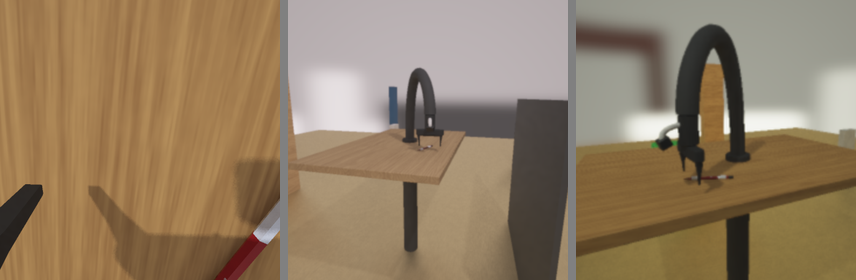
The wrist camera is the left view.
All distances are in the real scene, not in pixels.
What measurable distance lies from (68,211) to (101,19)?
0.291 feet

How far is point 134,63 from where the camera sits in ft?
0.362

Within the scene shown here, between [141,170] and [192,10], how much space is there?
69mm

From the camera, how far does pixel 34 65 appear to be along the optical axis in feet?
0.371

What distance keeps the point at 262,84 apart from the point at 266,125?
0.059 ft

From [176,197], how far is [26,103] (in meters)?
0.078

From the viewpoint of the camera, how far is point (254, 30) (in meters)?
0.103

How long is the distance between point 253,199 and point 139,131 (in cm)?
6.3

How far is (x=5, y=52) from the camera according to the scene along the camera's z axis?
112mm

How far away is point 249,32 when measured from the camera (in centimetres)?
10.3

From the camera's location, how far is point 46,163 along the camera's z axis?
13.0 cm

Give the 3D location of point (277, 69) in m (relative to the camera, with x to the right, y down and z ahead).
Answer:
(0.053, -0.027, 0.108)

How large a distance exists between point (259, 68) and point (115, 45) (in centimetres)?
5.6

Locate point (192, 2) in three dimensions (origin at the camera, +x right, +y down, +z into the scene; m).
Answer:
(0.019, -0.049, 0.101)

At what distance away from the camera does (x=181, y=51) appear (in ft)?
0.352

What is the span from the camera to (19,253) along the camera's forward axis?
0.153 meters

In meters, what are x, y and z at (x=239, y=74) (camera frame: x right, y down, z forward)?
(0.039, -0.026, 0.109)

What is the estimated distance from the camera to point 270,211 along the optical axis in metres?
0.129
